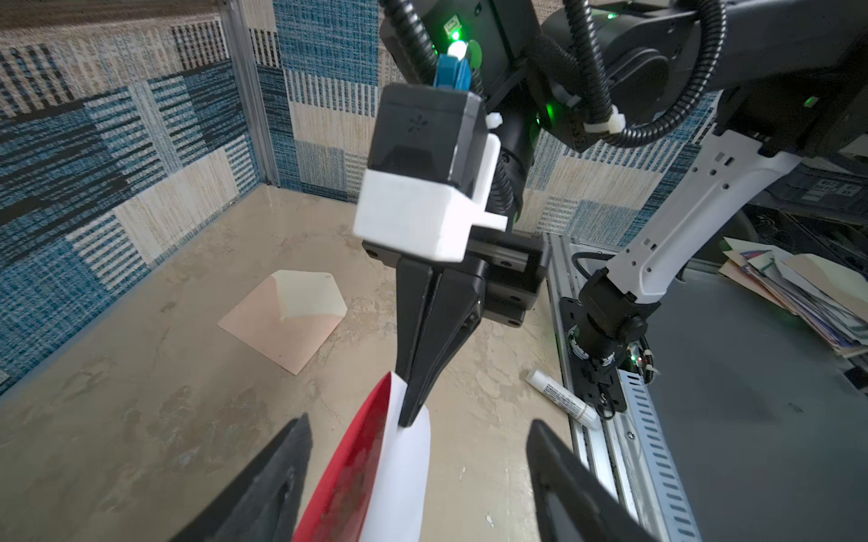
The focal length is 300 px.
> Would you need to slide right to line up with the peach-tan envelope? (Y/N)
N
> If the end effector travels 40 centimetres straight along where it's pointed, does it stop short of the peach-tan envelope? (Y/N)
N
